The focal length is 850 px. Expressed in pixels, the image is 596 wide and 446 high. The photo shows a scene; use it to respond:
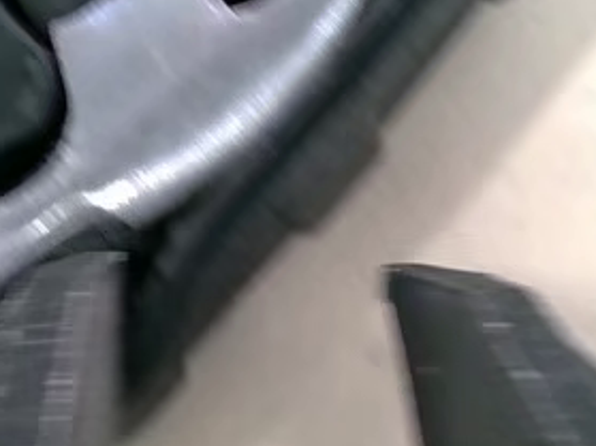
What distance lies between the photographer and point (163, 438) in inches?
5.09

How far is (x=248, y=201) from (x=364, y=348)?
0.031 m

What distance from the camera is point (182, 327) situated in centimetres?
11.4

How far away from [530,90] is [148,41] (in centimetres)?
5.8

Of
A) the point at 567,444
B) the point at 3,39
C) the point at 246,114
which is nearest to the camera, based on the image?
the point at 567,444

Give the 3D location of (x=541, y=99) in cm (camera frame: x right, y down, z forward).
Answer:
(3.6, -1.8, 13.2)

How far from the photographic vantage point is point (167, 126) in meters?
0.115

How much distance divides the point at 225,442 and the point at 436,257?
42 mm

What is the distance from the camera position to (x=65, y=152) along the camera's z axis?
0.119 m

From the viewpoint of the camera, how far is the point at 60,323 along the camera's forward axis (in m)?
0.086

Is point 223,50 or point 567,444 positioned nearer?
point 567,444

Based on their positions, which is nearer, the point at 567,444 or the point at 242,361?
the point at 567,444

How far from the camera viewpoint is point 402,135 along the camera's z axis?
5.33 inches

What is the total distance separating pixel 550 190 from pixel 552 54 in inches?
0.85

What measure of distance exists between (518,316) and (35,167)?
76 millimetres

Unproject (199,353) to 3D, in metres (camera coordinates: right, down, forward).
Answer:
(-0.015, 0.021, 0.132)

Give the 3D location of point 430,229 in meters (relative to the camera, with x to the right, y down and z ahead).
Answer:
(0.020, 0.001, 0.130)

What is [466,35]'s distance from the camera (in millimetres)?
137

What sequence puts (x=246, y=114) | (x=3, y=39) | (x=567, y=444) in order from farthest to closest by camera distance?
(x=3, y=39)
(x=246, y=114)
(x=567, y=444)

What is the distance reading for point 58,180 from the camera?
0.117 metres

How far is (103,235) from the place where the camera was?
115 millimetres
